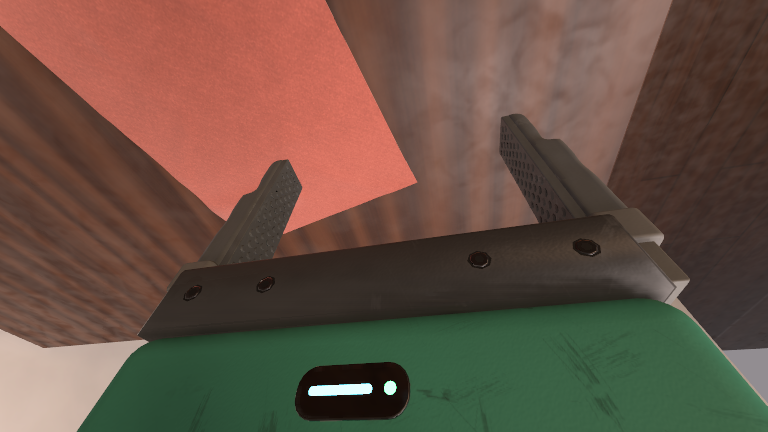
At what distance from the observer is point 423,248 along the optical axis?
65 mm

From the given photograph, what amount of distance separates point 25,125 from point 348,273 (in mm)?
416

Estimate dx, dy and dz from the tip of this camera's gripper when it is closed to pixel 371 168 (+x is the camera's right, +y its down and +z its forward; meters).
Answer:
(-0.017, -0.018, 0.143)

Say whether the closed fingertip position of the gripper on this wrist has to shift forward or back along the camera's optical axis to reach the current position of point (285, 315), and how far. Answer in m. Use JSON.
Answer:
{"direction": "back", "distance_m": 0.089}

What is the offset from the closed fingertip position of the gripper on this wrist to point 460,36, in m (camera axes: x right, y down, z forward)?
(0.055, -0.105, 0.064)

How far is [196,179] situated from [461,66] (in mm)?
295

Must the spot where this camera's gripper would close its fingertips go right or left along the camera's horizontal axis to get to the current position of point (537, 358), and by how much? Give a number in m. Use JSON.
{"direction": "right", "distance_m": 0.020}

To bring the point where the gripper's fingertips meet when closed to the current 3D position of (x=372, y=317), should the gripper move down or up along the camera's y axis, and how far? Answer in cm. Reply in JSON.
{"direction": "down", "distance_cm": 5.3}

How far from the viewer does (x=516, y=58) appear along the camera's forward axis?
222mm

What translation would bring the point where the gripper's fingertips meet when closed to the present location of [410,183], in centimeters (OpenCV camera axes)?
(2.5, -0.3, 15.3)

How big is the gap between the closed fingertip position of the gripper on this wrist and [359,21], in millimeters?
130

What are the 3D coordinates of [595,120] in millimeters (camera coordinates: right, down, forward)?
(192, -86, 252)

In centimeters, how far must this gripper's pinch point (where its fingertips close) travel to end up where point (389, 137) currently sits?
12.7

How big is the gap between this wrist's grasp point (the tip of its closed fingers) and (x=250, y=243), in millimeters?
81

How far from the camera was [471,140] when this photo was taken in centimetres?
26.9

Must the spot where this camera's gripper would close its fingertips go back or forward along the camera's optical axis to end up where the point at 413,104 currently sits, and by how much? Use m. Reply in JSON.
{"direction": "forward", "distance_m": 0.099}

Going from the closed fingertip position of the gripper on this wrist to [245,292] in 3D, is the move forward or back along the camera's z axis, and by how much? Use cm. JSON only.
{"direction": "back", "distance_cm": 8.2}

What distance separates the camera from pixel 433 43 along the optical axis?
217 millimetres

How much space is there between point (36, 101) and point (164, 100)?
0.123 meters

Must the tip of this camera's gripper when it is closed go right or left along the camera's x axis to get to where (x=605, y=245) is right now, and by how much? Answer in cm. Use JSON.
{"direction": "right", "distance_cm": 4.0}
